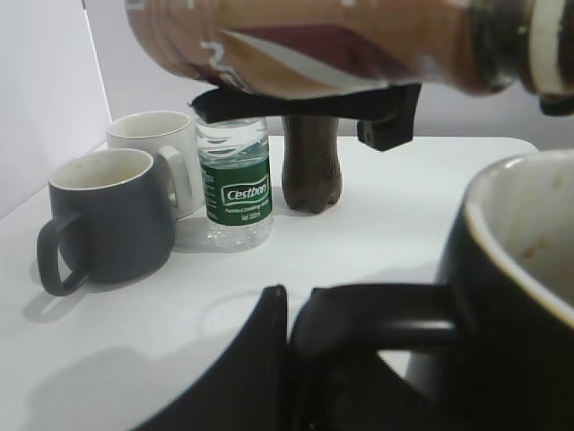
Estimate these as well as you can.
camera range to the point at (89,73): 23.7 in
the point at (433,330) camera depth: 3.0 in
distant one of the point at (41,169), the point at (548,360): the point at (41,169)
